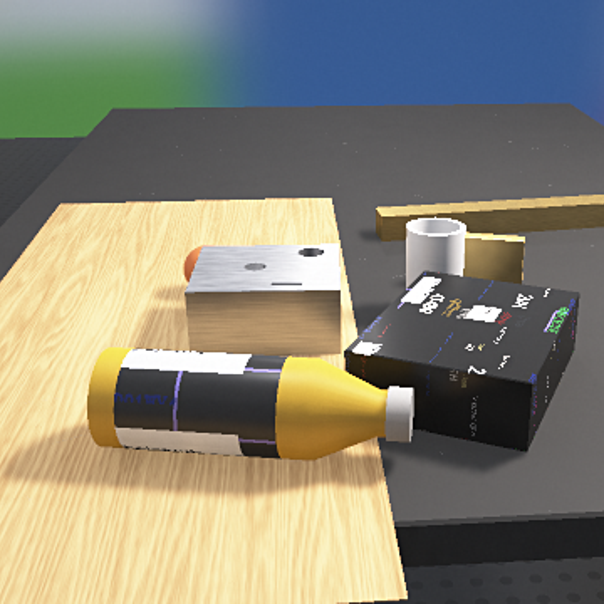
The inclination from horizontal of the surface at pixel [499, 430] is 90°.
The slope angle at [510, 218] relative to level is 89°.
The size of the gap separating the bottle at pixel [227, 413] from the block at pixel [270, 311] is 84 millimeters.
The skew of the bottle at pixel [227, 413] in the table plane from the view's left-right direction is 11°.
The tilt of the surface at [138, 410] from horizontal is 73°.
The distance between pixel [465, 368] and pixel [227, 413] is 137 millimeters.
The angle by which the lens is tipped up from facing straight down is 67°.
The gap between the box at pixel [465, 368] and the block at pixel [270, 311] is 37 millimeters.
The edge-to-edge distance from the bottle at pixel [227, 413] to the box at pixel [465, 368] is 16 millimeters.
